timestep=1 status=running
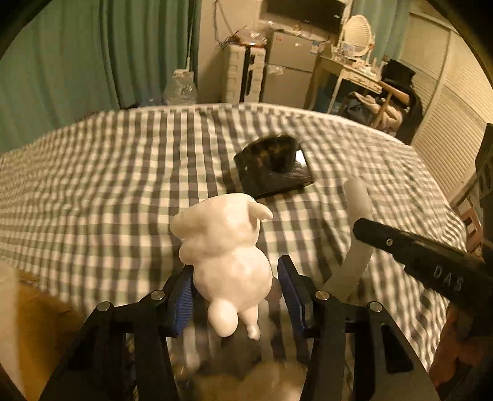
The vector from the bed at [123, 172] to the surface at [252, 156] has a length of 0.144 metres.
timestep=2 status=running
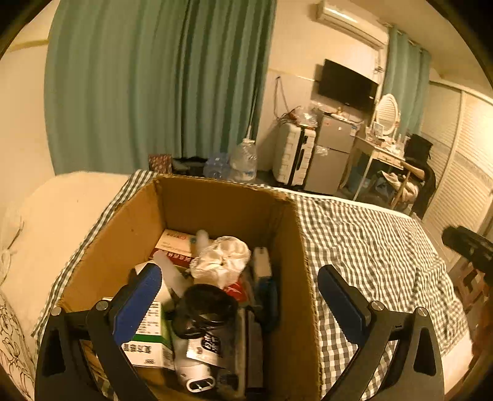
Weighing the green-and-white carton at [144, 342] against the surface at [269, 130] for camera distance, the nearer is the green-and-white carton at [144, 342].
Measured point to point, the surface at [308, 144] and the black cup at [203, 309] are 1.654 metres apart.
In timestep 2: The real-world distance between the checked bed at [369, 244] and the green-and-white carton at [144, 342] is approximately 0.526 metres.
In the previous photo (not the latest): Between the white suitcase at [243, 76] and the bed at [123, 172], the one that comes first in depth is the bed.
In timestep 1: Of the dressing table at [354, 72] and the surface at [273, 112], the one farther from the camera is the dressing table at [354, 72].
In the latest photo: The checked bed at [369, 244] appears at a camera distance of 0.416 metres.
